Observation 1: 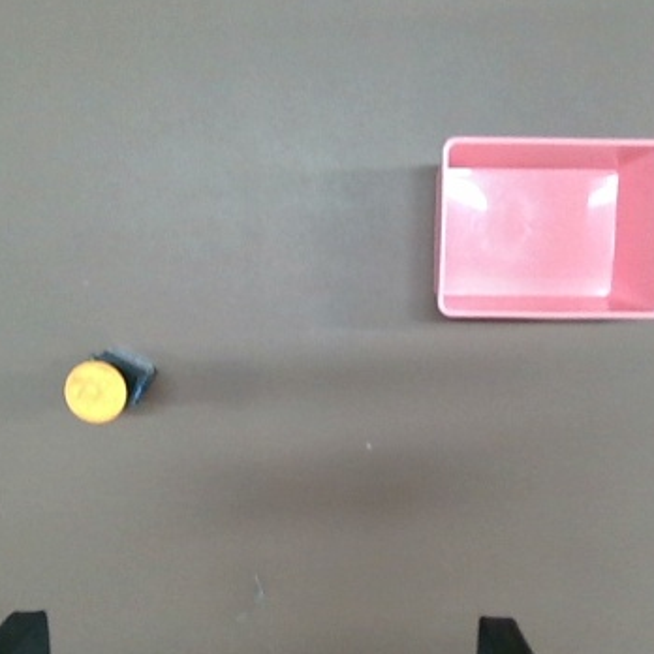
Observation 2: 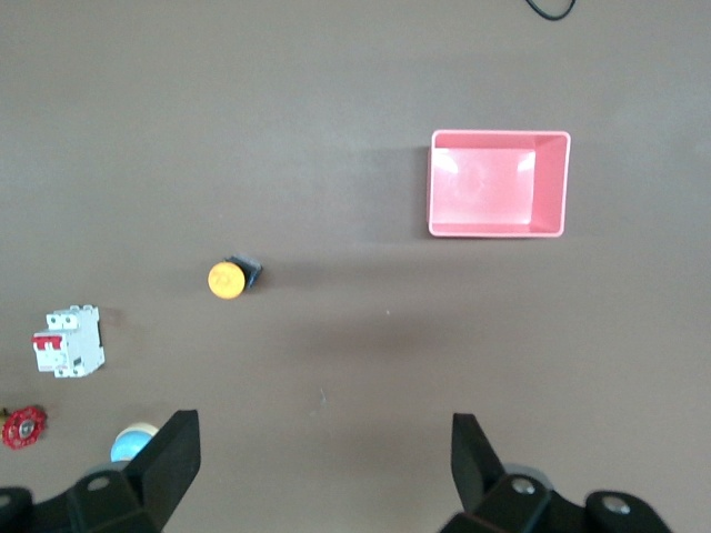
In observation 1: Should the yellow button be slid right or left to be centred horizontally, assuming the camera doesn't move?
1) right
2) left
1) right
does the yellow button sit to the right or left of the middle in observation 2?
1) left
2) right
1) left
